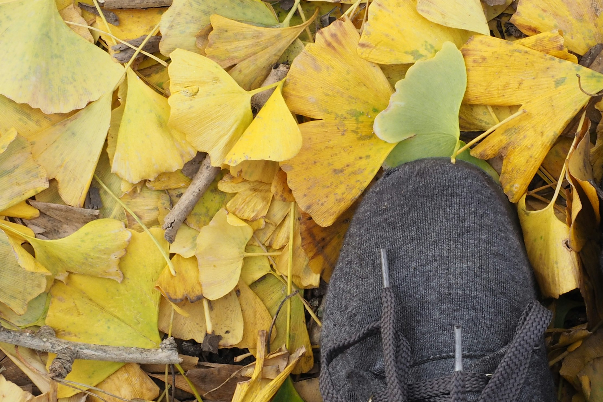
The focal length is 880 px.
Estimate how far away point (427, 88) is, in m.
0.342
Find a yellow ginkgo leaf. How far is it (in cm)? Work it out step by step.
Location: (336, 122)
Endpoints: (330, 224), (340, 20)
Size in pixels = √((340 - 330)² + (224 - 20)²) = 204 px
True size ≈ 8.2 cm
Distance from the camera = focal length × true size / size in pixels = 880 × 8.2 / 204 = 35.4 cm
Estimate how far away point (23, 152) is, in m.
0.362
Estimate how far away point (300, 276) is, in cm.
38.3
